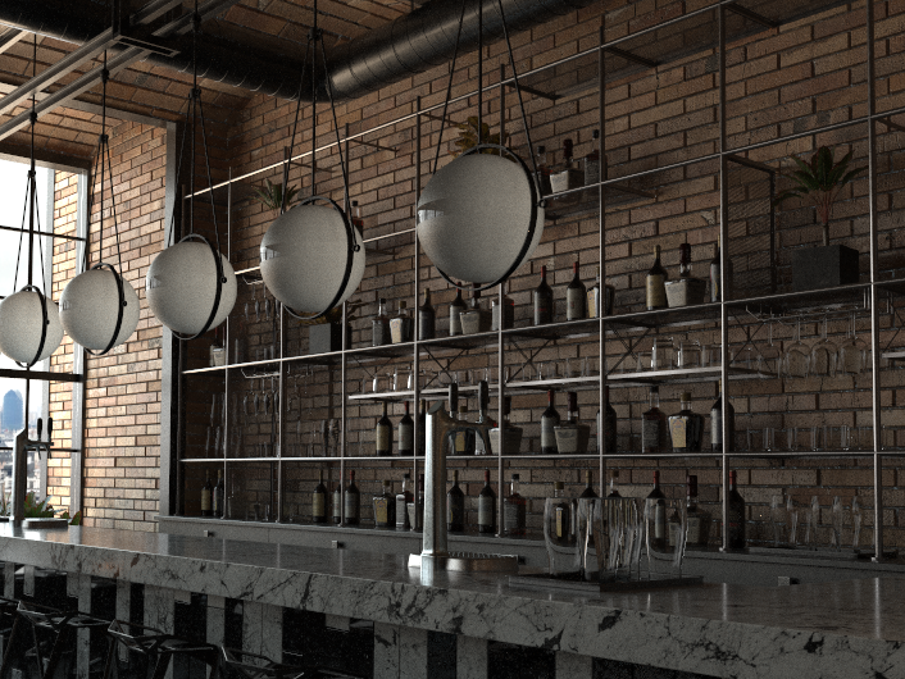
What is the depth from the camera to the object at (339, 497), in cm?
633.2
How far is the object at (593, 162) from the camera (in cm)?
498.8
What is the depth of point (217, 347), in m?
7.380
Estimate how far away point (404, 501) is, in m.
5.824
